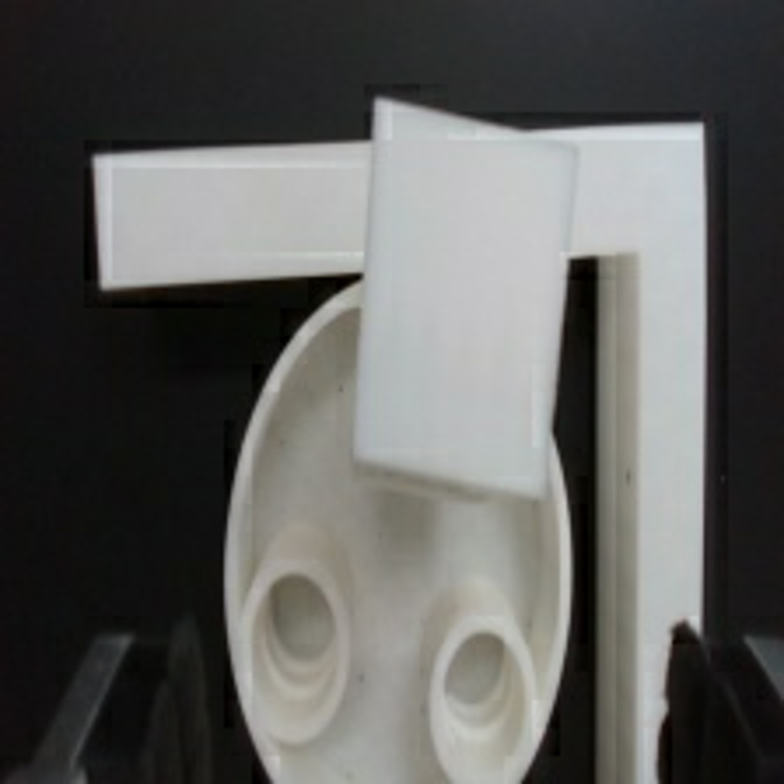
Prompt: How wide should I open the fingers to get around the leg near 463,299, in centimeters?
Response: 3.4 centimeters.

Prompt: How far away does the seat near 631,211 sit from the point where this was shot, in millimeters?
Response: 157 millimeters.

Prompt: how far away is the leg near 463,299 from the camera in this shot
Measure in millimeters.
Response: 96 millimeters.

